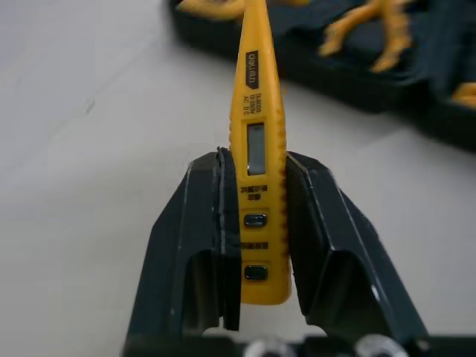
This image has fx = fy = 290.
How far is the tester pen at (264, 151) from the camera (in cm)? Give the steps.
Physical span ≈ 1.6 cm
Endpoints: (231, 153), (285, 151)
Apparent span = √((285 - 231)² + (153 - 151)²) = 54 px
Distance from the camera = focal length × physical span / apparent span = 290 × 1.6 / 54 = 8.6 cm
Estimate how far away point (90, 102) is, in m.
0.23
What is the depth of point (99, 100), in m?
0.23
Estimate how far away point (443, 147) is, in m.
0.17
